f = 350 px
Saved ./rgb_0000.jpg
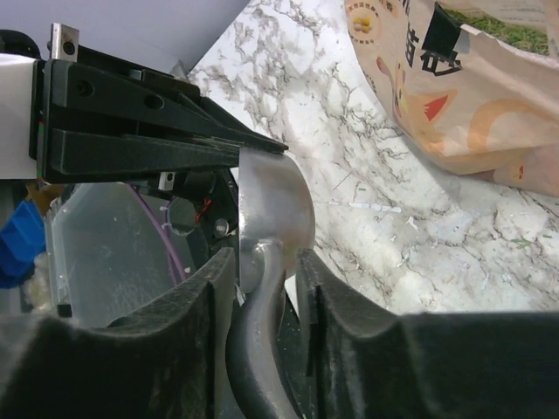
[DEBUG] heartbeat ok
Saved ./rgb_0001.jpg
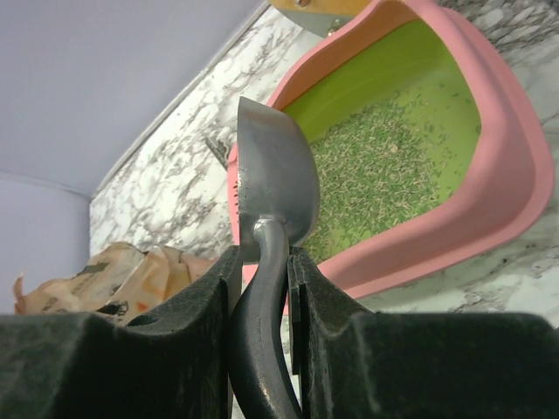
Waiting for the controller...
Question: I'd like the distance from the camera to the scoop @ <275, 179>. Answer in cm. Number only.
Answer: 15.3

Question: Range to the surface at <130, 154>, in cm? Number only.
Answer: 97.8

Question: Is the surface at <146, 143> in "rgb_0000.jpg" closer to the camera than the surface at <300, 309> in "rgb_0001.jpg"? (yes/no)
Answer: No

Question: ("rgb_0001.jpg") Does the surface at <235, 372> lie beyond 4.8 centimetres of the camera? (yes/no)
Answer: Yes

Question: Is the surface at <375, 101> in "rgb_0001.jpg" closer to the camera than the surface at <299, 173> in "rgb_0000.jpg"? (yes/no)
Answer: No

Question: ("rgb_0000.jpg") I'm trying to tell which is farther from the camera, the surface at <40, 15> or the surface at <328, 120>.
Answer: surface at <40, 15>

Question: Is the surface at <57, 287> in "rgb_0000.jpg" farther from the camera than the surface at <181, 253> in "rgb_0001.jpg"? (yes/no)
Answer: Yes

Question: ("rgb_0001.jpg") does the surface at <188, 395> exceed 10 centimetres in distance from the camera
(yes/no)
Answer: No

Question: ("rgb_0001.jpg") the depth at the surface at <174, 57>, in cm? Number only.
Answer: 78.7

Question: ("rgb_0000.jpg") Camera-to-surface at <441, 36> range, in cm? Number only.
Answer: 19.2

